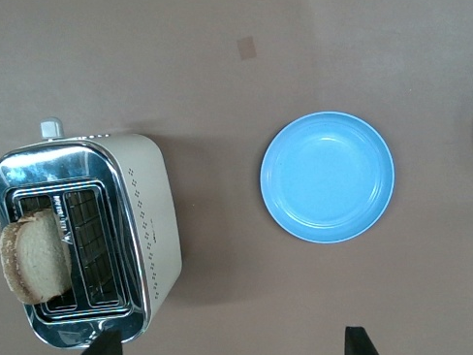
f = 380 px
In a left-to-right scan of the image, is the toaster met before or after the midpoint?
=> before
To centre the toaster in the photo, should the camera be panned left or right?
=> left
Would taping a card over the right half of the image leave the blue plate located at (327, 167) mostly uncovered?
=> no
